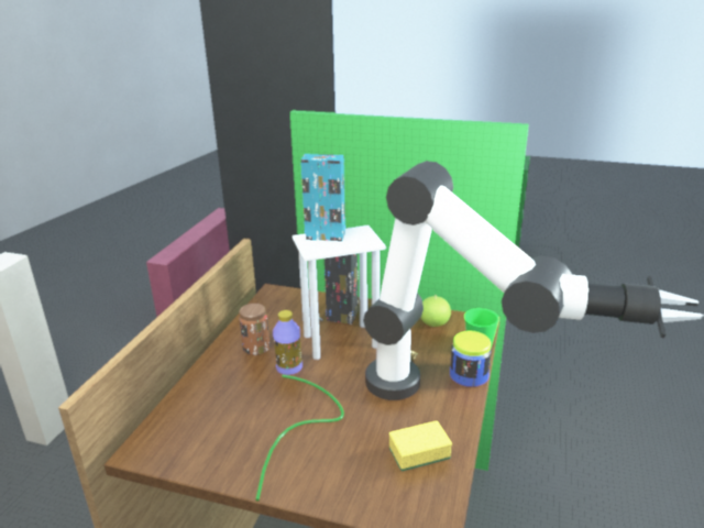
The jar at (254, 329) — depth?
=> Roughly 1.42 m from the viewpoint.
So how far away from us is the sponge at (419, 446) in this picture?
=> About 1.13 m.
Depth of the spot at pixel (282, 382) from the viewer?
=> Close to 1.37 m.
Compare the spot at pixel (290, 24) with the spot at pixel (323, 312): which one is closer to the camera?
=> That would be the spot at pixel (323, 312).
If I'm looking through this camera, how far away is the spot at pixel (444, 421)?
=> Looks like 1.24 m.
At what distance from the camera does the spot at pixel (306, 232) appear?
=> 1.38 m or so.
